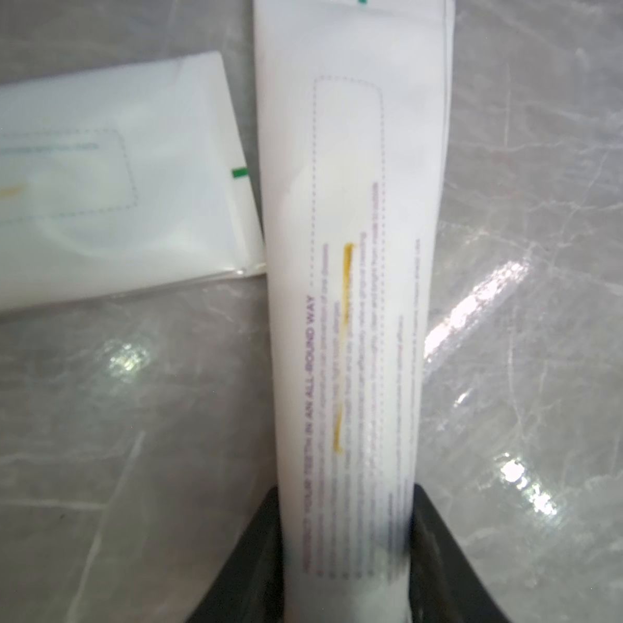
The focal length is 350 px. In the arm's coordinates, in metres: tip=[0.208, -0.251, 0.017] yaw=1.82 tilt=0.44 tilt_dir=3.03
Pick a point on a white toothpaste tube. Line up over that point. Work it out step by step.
White toothpaste tube: at (65, 187)
Going straight down, the gripper lands at: (348, 503)
Gap right in the picture ≈ -0.057 m
Gap up in the picture ≈ 0.074 m
Picture right, in the arm's axes = (cos(yaw), sin(yaw)) = (cos(1.82), sin(1.82)) = (-0.247, 0.969)
Picture up, in the arm's axes = (-sin(yaw), cos(yaw)) = (-0.969, -0.247)
Move = gap right × picture right + gap up × picture up = -0.057 × (-0.247, 0.969) + 0.074 × (-0.969, -0.247) = (-0.058, -0.074) m
New position = tip + move = (0.208, -0.251) + (-0.058, -0.074) = (0.150, -0.325) m
Length of the move = √((-0.058)² + (-0.074)²) = 0.094 m
Already lined up (within 0.02 m)? 0.094 ≥ 0.02, so no
